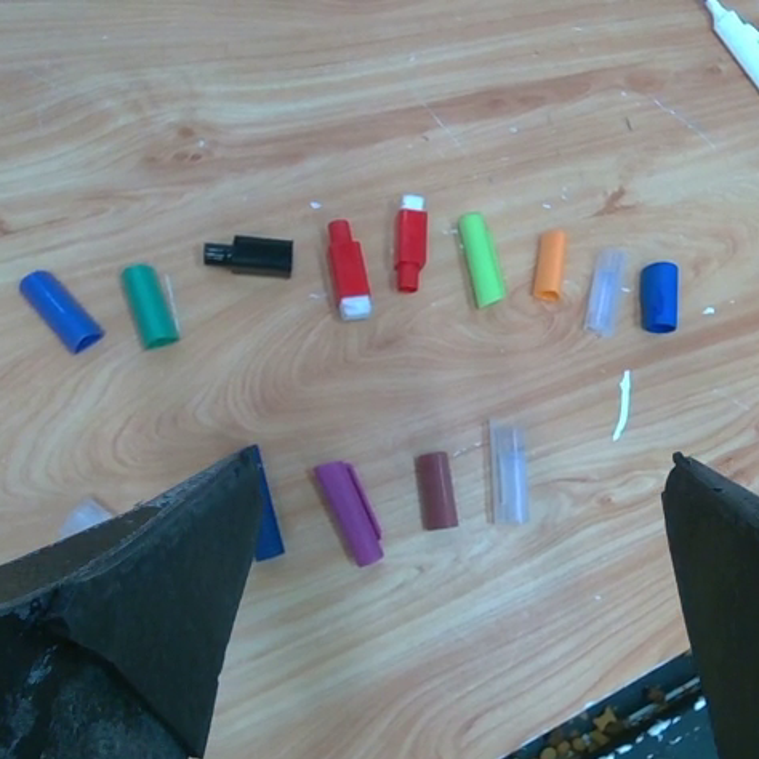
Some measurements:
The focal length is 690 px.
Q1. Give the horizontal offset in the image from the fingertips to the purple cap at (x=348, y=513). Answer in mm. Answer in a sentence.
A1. That's 45 millimeters left.

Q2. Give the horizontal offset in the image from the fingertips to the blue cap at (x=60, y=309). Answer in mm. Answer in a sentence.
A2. That's 145 millimeters left.

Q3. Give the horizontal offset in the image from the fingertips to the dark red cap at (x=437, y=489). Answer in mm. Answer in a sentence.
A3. That's 12 millimeters left.

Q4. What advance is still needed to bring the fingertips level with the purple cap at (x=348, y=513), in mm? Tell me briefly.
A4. 48 millimeters in the pointing direction.

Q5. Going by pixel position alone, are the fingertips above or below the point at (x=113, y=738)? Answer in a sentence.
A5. In the image, the fingertips are above the point at (x=113, y=738).

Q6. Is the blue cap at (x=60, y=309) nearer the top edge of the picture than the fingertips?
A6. Yes.

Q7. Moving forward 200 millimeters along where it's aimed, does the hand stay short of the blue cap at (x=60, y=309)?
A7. No

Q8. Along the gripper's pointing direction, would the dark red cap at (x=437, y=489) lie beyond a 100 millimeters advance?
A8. No

